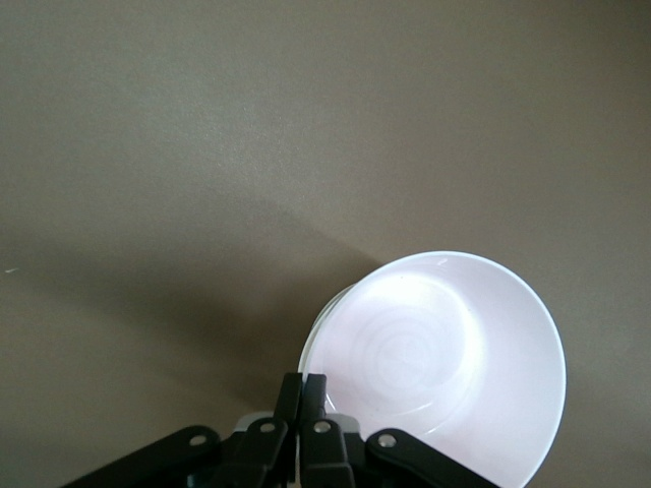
Range to the pink bowl at x=447, y=356?
(A) 10.9 centimetres
(B) 21.0 centimetres
B
Straight-line distance, the point at x=564, y=394 to the pink bowl at x=447, y=356?
(A) 5.7 centimetres
(B) 2.9 centimetres
A
camera to the point at x=206, y=180 distance pls
(A) 4.9 centimetres
(B) 22.8 centimetres
(C) 10.6 centimetres
B
what is distance of the point at x=564, y=394 to the camera
(A) 16.7 centimetres
(B) 6.9 centimetres
(C) 10.7 centimetres
(D) 4.4 centimetres
A
